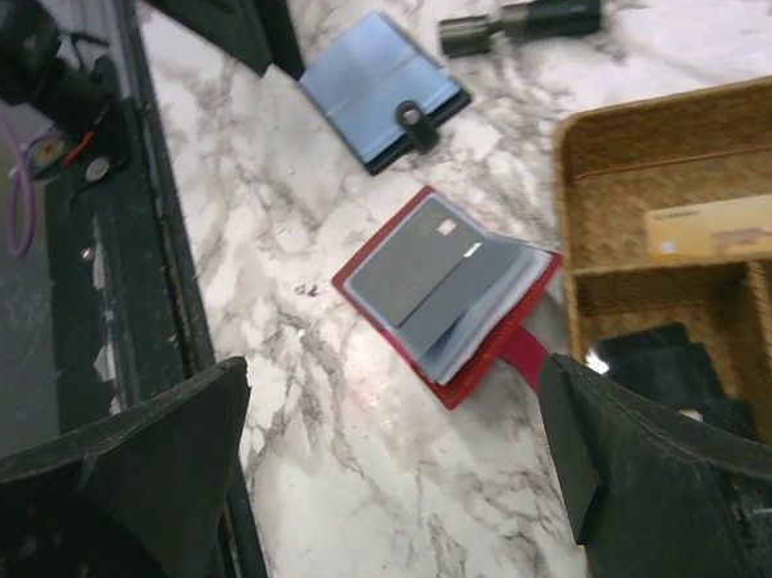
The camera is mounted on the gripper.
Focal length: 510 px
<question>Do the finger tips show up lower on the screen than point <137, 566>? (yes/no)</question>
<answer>no</answer>
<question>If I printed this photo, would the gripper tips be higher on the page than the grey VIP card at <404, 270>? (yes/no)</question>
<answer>no</answer>
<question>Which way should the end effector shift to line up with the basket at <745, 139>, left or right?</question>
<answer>right</answer>
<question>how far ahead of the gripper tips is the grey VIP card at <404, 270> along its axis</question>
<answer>16.5cm</answer>
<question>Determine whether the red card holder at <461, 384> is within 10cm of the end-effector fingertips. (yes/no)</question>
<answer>no</answer>
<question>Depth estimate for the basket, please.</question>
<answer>30.7cm</answer>
